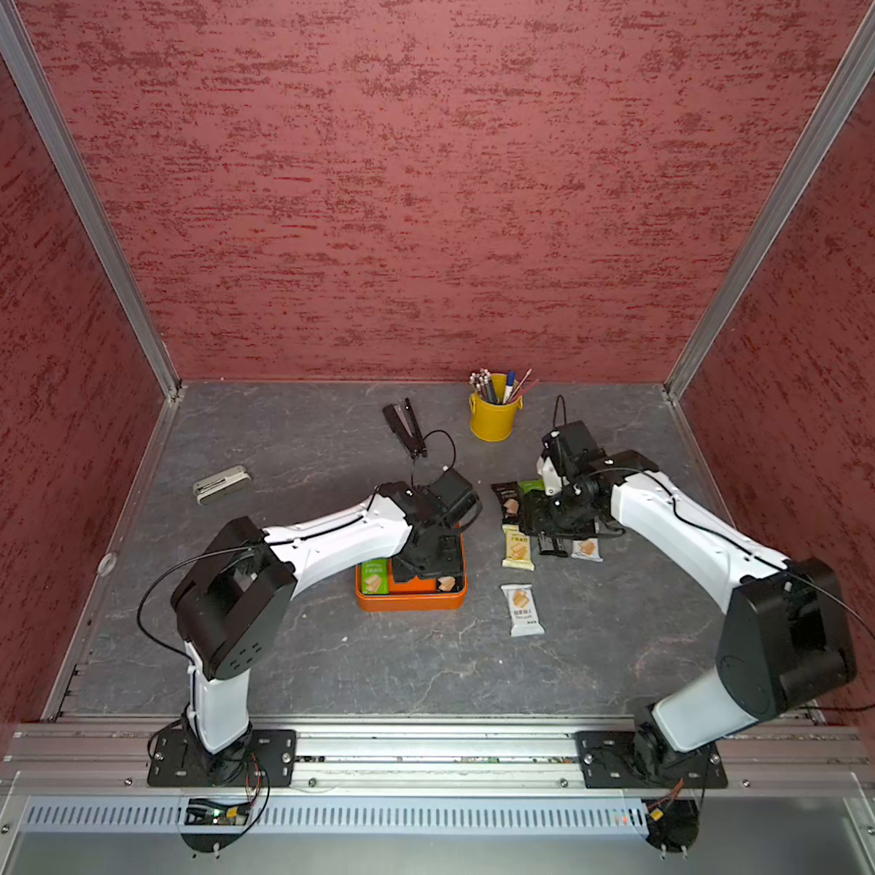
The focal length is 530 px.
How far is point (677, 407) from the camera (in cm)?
127.2
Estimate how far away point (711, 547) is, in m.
0.507
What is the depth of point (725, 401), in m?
1.099
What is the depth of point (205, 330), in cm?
116.0
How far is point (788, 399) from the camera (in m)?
0.924
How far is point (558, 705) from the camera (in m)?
0.808
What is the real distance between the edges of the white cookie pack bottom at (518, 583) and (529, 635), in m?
0.084
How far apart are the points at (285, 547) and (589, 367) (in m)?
0.954
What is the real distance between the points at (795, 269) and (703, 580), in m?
0.688
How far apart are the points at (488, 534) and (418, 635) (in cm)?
23.1
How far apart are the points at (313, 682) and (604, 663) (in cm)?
46.5
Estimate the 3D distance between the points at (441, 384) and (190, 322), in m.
0.574
